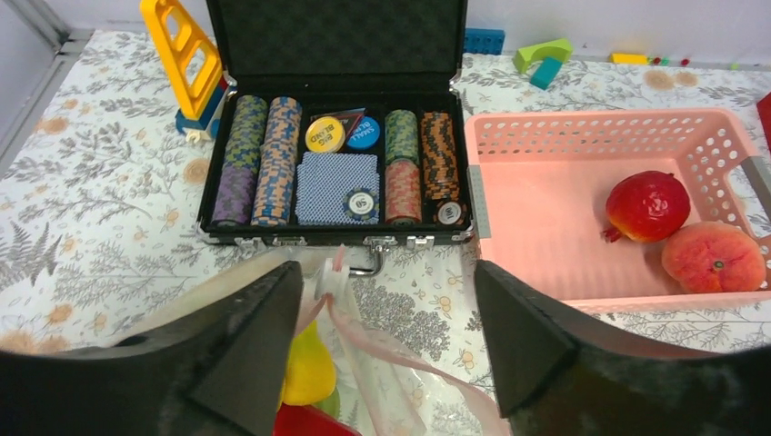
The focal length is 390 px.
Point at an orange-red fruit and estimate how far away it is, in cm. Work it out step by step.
Location: (649, 200)
Edge pixels: (645, 172), (645, 242)
Span in the image = 242 - 172 = 70 px
Real span ≈ 7.2 cm
Depth = focal length * real span / span in the image = 390 * 7.2 / 70 = 40.1 cm
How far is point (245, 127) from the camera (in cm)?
46.1
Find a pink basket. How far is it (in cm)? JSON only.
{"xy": [550, 159], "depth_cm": 48.7}
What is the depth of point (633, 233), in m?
0.409
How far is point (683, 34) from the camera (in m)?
0.556
